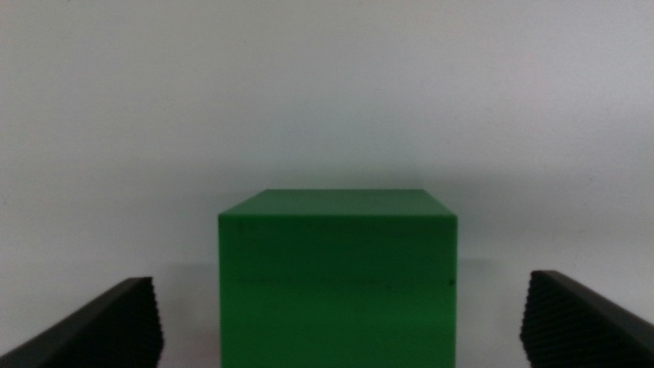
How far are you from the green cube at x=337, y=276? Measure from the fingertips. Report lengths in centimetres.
2.4 centimeters

